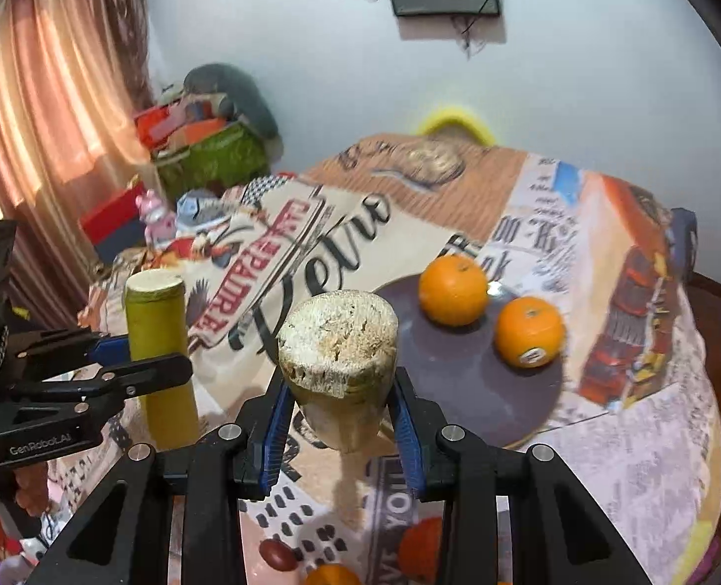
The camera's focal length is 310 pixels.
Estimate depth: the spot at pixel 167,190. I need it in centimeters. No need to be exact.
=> 134 cm
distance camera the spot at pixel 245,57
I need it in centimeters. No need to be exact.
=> 112 cm
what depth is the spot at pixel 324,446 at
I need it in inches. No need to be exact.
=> 8 in
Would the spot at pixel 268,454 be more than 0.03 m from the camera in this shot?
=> yes
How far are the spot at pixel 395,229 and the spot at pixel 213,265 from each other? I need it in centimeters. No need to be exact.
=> 24 cm
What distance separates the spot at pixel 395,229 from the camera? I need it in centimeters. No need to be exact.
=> 39 cm
